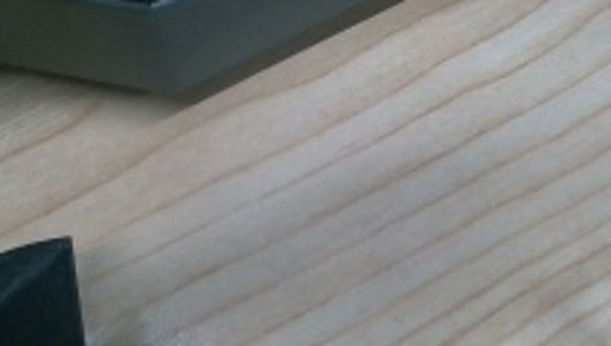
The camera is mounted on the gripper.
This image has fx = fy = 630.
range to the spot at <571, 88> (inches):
4
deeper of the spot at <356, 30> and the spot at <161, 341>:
spot at <356, 30>
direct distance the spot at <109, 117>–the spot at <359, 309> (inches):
2
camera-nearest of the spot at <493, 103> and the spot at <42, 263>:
spot at <42, 263>
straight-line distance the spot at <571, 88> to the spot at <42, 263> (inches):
3
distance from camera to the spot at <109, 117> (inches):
4
